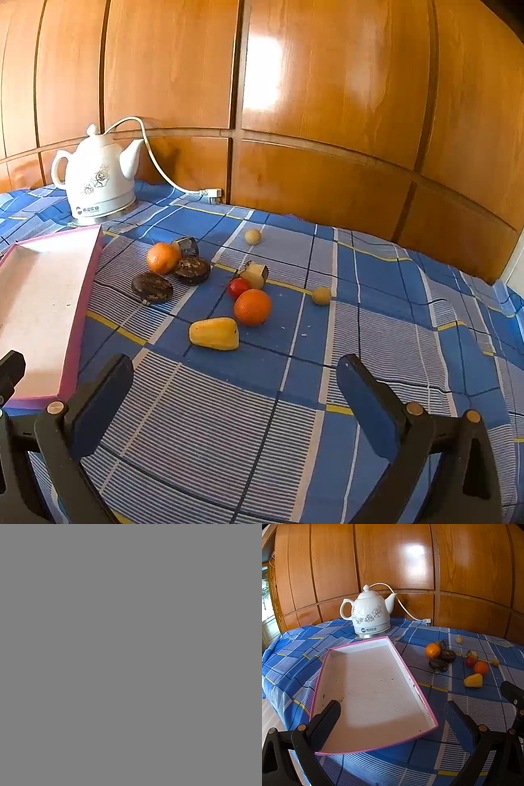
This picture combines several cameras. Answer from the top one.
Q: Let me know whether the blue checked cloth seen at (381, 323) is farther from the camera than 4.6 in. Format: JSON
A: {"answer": true}
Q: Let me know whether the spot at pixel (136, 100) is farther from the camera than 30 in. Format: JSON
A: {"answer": false}
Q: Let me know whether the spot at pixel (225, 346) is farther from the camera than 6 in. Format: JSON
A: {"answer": true}
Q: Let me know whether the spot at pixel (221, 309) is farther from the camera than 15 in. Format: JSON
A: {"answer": false}
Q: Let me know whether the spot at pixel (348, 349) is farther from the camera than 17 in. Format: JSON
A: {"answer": false}
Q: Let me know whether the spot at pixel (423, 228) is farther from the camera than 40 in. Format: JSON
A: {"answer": false}
